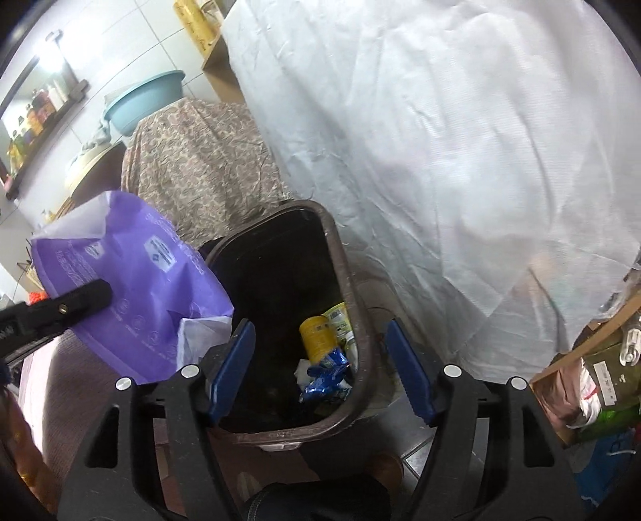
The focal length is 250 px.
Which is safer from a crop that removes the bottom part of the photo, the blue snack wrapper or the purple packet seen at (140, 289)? the purple packet
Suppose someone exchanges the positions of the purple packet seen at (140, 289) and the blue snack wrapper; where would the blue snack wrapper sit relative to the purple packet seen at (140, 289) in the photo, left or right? left
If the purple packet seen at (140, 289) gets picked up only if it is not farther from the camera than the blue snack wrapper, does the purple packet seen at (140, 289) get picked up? yes
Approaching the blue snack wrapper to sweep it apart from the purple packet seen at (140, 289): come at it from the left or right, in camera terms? left
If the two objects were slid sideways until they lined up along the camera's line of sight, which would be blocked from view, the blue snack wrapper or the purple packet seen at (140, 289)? the blue snack wrapper
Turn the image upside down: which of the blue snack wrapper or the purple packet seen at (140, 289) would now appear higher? the blue snack wrapper
